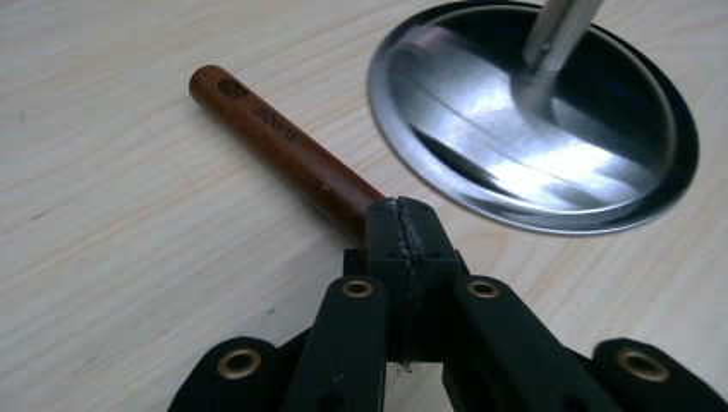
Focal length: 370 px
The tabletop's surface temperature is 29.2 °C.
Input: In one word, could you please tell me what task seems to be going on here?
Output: Grasping
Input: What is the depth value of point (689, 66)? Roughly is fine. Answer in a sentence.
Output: I'd estimate 194 millimeters.
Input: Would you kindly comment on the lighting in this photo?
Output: The lighting is fairly dim overall, with some bright reflections on the shiny metal.
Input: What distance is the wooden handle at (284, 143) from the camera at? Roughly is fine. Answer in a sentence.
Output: That's 124 millimeters.
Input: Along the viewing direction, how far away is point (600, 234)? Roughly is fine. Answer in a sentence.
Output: I'd say 138 millimeters.
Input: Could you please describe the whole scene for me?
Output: A black gripper with brass-coloured rivets is closed around or against the end of a dark brown wooden handle. The handle lies over a pale wood-grain surface and has dark lettering on it. Beside it is a shiny round metal disc with a rod rising from it.
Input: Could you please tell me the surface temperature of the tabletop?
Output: The tabletop's surface temperature is 29.2 °C.
